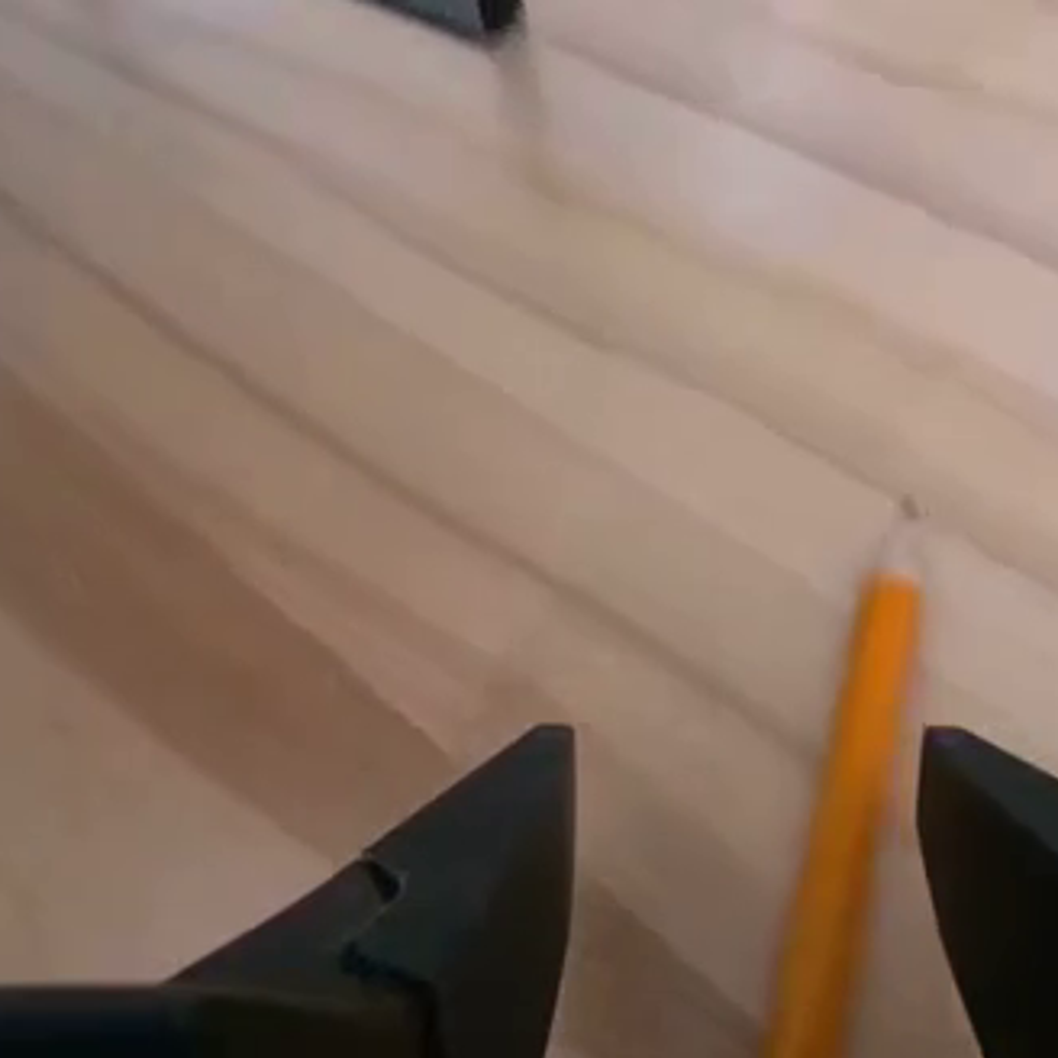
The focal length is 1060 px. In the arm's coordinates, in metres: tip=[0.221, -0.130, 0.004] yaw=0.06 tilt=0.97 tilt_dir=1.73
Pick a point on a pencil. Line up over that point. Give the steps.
Pencil: at (837, 817)
Spot straight below the gripper: (769, 833)
Gap right in the image ≈ 0.008 m
Gap up in the image ≈ 0.000 m
Image right, in the arm's axes = (cos(yaw), sin(yaw)) = (cos(0.06), sin(0.06)) = (0.998, 0.060)
Image up, in the arm's axes = (-sin(yaw), cos(yaw)) = (-0.060, 0.998)
Move = gap right * image right + gap up * image up = 0.008 * (0.998, 0.060) + 0.000 * (-0.060, 0.998) = (0.008, 0.000) m
Target = tip + move = (0.221, -0.130) + (0.008, 0.000) = (0.229, -0.130) m
Distance to move = sqrt(0.008^2 + 0.000^2) = 0.008 m
Lined up to begin with (within 0.02 m)? 0.008 < 0.02, so yes
